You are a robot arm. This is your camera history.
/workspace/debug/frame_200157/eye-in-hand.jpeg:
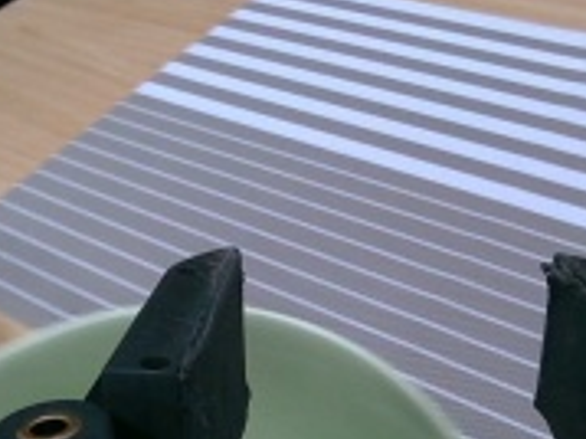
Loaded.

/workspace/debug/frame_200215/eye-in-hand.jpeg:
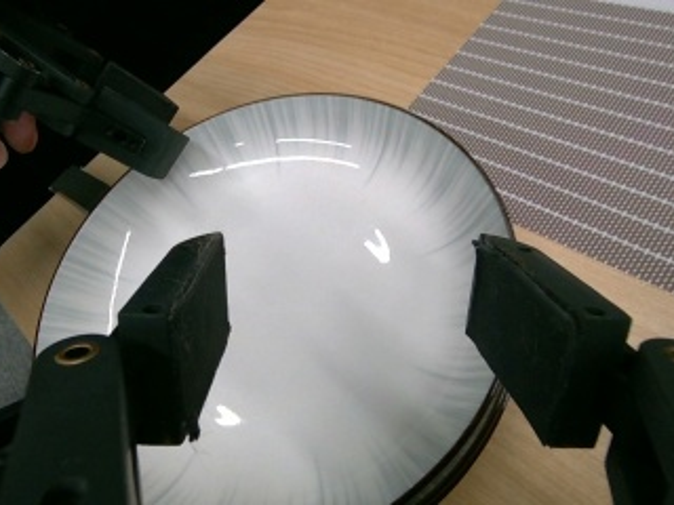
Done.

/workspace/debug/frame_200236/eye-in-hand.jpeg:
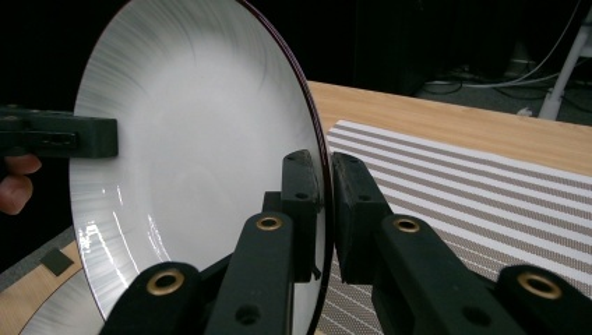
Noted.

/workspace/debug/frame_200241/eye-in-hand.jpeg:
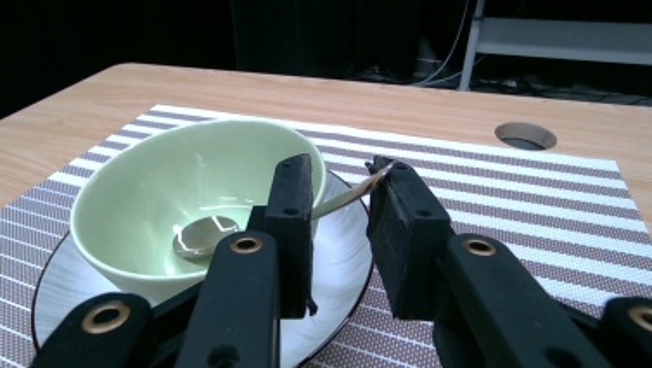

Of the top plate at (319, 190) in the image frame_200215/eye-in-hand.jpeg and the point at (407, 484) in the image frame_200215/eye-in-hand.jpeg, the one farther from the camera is the top plate at (319, 190) in the image frame_200215/eye-in-hand.jpeg.
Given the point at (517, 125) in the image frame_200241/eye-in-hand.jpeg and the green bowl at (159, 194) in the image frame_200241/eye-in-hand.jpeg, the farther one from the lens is the point at (517, 125) in the image frame_200241/eye-in-hand.jpeg.
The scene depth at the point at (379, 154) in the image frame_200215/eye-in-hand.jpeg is 19.7 centimeters.
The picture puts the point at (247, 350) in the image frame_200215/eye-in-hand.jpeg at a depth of 19.2 centimeters.
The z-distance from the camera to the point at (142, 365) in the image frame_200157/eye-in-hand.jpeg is 7.5 centimeters.
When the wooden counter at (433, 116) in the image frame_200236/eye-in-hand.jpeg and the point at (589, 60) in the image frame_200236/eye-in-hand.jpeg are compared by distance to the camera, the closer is the wooden counter at (433, 116) in the image frame_200236/eye-in-hand.jpeg.
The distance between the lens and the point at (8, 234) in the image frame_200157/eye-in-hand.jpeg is 34.1 centimeters.
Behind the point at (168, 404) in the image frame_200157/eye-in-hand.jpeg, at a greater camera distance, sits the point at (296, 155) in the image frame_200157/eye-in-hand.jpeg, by 28.1 centimeters.
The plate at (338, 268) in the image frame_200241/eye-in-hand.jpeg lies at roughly 21.1 centimeters from the camera.
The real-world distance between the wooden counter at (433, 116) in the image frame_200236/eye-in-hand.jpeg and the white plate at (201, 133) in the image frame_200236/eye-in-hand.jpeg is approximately 41.4 centimeters.
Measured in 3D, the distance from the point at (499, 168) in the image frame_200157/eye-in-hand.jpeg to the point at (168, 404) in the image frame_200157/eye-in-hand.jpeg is 27.9 centimeters.
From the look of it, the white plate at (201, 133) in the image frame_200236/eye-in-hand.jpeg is 16.6 centimeters from the camera.
